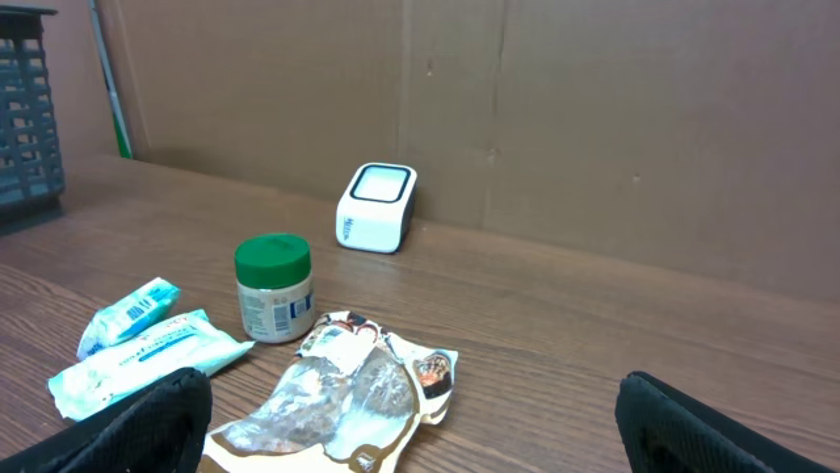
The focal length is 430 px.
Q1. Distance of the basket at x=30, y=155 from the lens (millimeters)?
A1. About 564mm from the camera.

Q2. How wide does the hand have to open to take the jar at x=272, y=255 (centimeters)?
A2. 6.2cm or so.

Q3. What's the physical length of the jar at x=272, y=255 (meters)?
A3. About 0.099m.

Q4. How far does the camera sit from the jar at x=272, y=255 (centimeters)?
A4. 37.2cm or so.

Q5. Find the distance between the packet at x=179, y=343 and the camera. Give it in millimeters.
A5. It's 344mm away.

